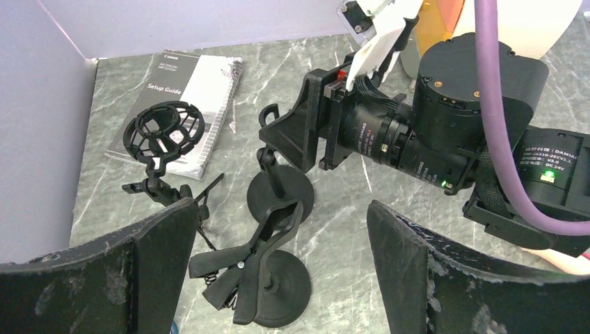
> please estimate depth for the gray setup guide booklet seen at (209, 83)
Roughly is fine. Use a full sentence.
The gray setup guide booklet seen at (209, 83) appears at a camera distance of 587 mm.
